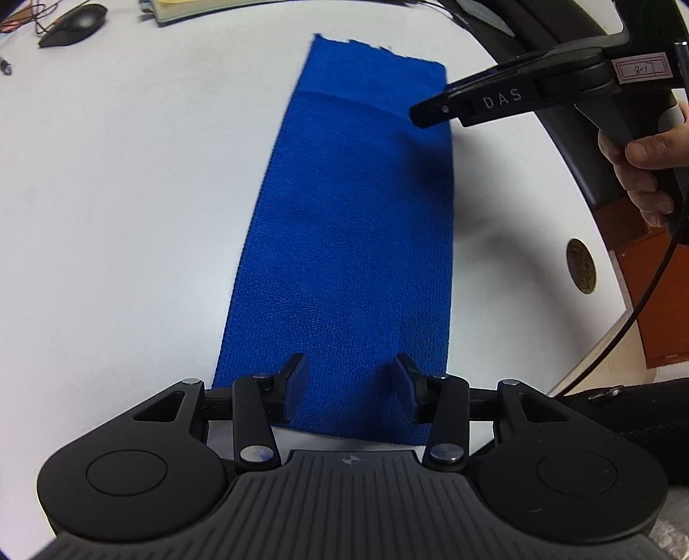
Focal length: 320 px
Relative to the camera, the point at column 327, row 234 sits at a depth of 21.0 cm.
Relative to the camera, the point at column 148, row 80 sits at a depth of 20.3 cm.
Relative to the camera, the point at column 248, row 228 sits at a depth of 19.7 cm.
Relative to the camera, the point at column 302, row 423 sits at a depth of 16.4 cm.
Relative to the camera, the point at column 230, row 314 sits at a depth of 18.0 cm.
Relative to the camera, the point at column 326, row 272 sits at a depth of 20.3 cm.
